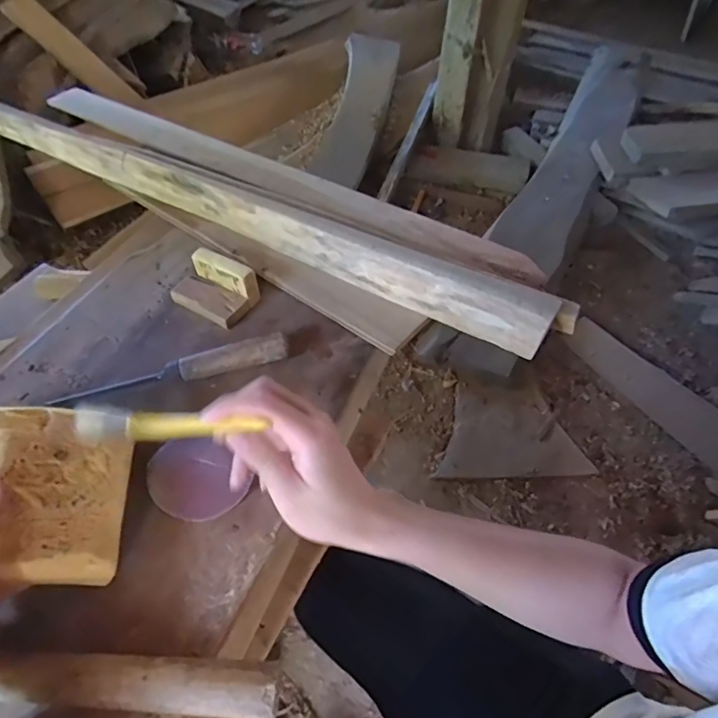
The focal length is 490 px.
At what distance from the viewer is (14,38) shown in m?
1.82

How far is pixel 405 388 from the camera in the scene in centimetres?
137.7

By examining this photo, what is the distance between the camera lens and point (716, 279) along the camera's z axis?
4.701 feet

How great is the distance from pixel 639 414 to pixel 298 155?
1460mm

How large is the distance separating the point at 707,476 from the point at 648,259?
2.452ft

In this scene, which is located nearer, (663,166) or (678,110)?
(663,166)

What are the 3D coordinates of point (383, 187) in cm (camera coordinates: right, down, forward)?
(9.6, -65.8, 187.5)

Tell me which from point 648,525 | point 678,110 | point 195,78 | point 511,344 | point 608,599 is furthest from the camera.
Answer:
point 195,78

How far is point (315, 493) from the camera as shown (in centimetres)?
33.4

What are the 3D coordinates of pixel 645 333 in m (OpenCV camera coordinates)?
(0.838, -0.075, 1.428)

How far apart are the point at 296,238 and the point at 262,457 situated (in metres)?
0.31

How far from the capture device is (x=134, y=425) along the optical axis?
359 millimetres

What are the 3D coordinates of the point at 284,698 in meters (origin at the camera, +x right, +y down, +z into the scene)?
(-0.146, 0.668, 0.962)

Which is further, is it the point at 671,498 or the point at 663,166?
the point at 663,166

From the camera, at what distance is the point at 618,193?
5.237 feet

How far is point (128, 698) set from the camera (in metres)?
0.32

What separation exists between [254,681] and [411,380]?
1090mm

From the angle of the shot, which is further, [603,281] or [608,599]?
[603,281]

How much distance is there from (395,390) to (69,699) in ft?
3.61

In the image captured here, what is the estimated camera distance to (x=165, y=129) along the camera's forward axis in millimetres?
736

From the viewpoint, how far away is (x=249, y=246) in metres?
0.60

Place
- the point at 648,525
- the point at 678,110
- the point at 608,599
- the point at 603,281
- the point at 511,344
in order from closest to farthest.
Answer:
the point at 608,599 < the point at 511,344 < the point at 648,525 < the point at 603,281 < the point at 678,110

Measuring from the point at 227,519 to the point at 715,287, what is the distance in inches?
61.43
